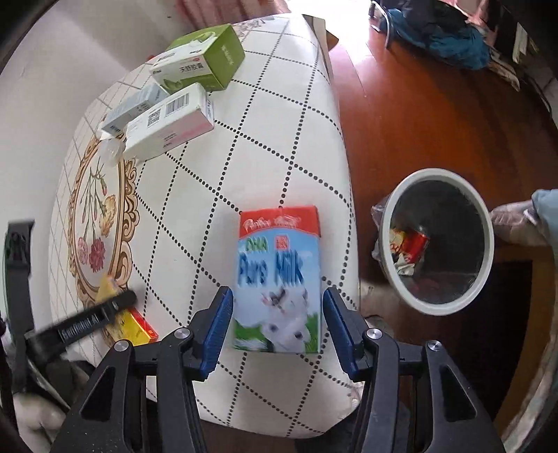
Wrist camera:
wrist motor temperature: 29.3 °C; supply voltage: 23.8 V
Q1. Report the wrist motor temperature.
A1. 29.3 °C

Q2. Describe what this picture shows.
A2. A gripper's dark fingers reach toward a red and grey package on a table covered with a patterned white cloth, with a few small boxes farther back and a round bin on the brown floor.

Q3. What's the length of the vector from the bin at (x=439, y=310) to the point at (x=279, y=278) in mm? A rough figure will do. Leave out the unit.
A3. 314

Q4. What's the distance to the point at (x=279, y=278) from the camera position in mm? A rough figure will do. Leave out the unit.
A4. 110

Q5. what depth is the bin at (x=439, y=310) at
[mm] A rough figure will do. Leave out the unit.
A5. 259

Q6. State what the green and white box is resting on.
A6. The cloth-covered table

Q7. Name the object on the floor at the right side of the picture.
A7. It is a round, open bin with a pale rim.

